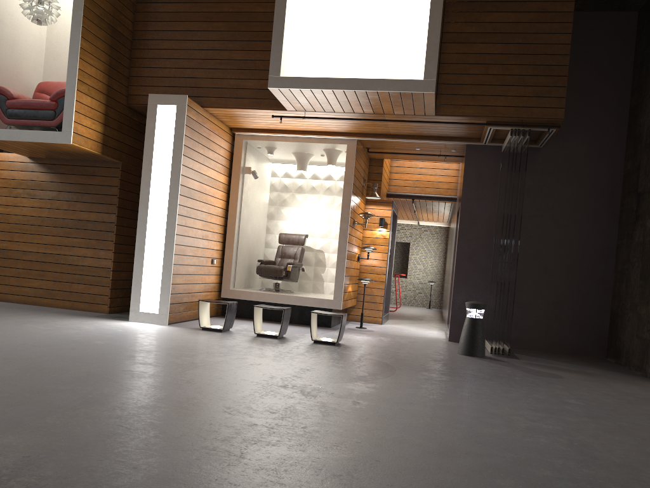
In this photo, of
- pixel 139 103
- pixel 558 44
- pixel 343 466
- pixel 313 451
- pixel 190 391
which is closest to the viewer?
pixel 343 466

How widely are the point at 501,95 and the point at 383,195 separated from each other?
12.9 ft

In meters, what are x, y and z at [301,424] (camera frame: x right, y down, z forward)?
(-0.14, 0.91, 3.37)

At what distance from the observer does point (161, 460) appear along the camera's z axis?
2.59 metres

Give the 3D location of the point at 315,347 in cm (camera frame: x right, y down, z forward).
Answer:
(-12, 90, 671)

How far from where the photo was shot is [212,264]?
29.1 feet

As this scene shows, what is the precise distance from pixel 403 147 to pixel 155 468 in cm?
771

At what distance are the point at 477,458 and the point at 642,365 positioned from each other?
4832 millimetres

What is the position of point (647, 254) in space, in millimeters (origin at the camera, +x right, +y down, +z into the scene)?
(3999, -219, 6979)

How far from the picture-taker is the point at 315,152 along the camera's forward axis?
9.70m

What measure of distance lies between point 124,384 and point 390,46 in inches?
252

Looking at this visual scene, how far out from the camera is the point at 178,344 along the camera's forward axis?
19.8 ft

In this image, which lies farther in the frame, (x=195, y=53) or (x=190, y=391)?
(x=195, y=53)

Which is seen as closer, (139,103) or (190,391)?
(190,391)

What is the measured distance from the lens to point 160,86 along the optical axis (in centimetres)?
811

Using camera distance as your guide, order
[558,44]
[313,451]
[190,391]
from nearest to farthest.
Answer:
[313,451] < [190,391] < [558,44]

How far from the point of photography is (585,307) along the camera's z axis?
8280 millimetres

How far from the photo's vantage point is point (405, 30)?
27.0 feet

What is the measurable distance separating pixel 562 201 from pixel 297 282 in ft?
15.9

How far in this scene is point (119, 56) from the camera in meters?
7.91

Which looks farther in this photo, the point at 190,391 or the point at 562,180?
the point at 562,180

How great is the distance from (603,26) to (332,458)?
322 inches

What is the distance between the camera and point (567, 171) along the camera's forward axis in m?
8.35
